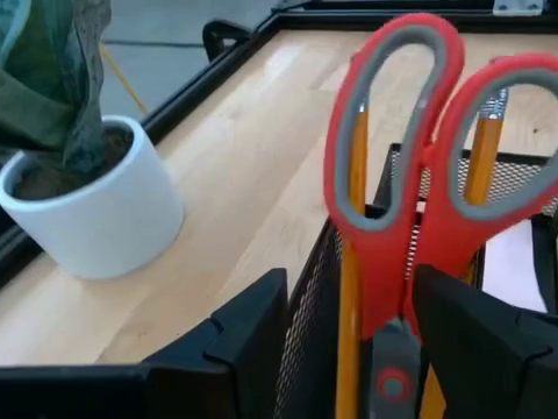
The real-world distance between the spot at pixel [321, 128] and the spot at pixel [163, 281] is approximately 19 cm.
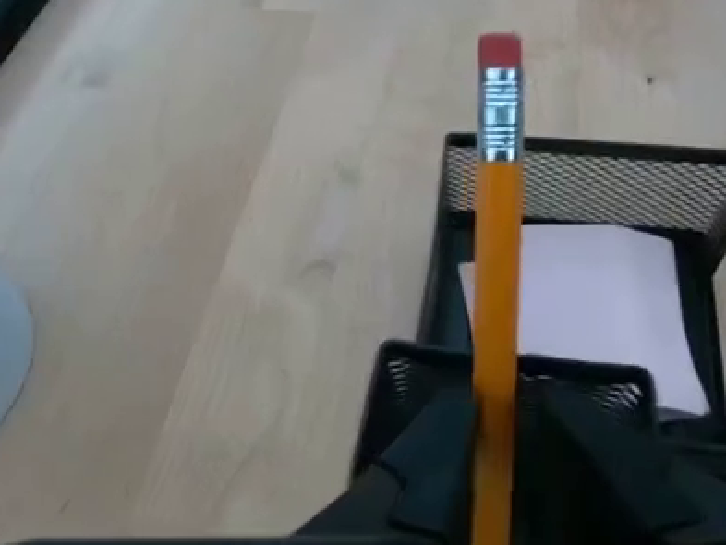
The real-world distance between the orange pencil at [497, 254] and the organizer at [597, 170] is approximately 12 cm.
